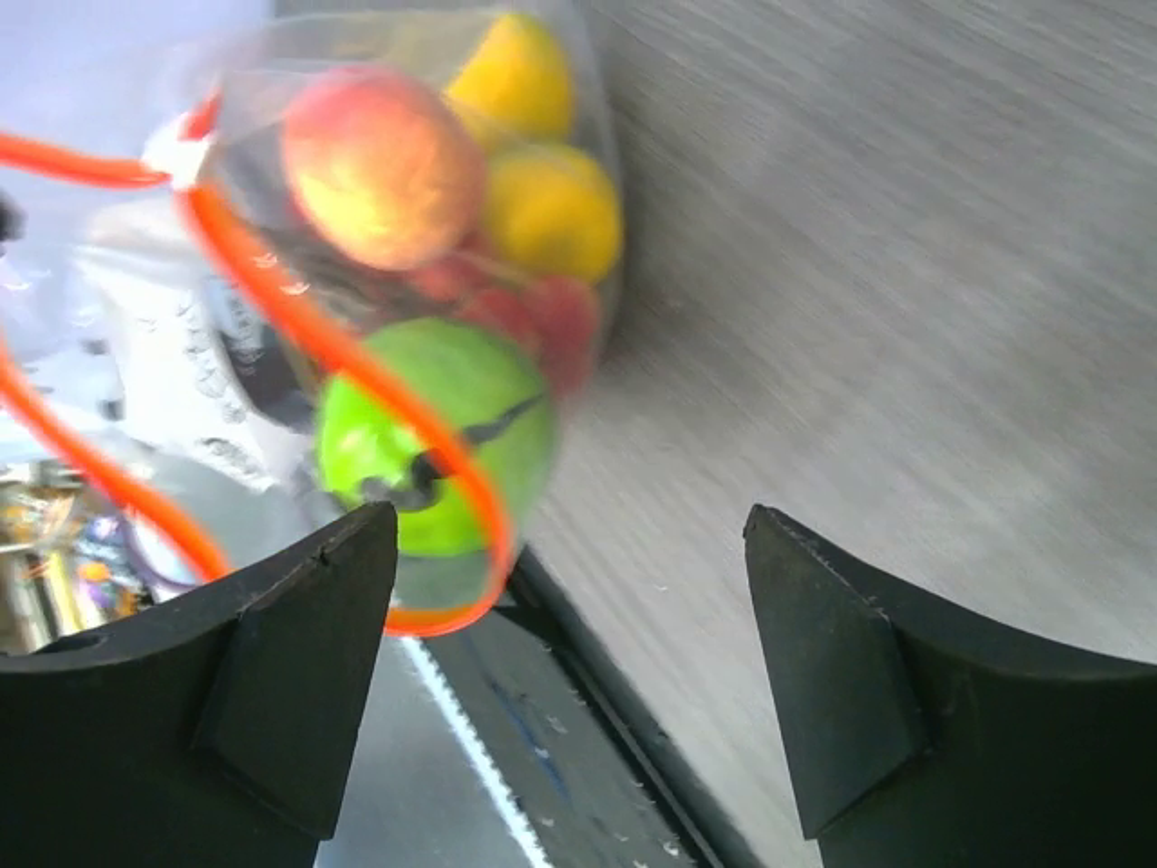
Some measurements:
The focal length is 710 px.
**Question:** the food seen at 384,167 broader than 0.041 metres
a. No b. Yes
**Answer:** b

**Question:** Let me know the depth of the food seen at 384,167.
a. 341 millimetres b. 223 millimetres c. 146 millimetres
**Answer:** b

